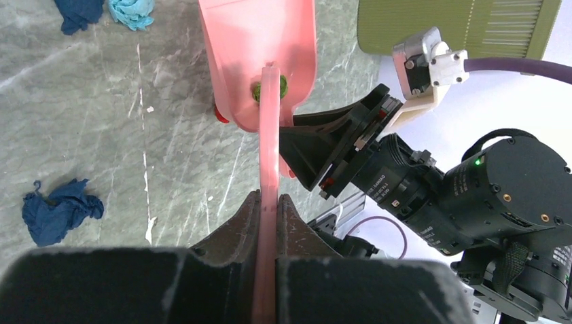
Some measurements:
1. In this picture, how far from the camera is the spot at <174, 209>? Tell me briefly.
The spot at <174, 209> is at a depth of 347 millimeters.
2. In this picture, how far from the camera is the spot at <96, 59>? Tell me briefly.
The spot at <96, 59> is at a depth of 246 millimeters.
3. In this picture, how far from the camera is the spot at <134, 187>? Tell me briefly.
The spot at <134, 187> is at a depth of 300 millimeters.
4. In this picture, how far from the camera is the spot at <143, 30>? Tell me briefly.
The spot at <143, 30> is at a depth of 269 millimeters.
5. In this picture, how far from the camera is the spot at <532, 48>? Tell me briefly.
The spot at <532, 48> is at a depth of 418 millimeters.
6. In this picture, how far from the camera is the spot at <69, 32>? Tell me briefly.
The spot at <69, 32> is at a depth of 226 millimeters.
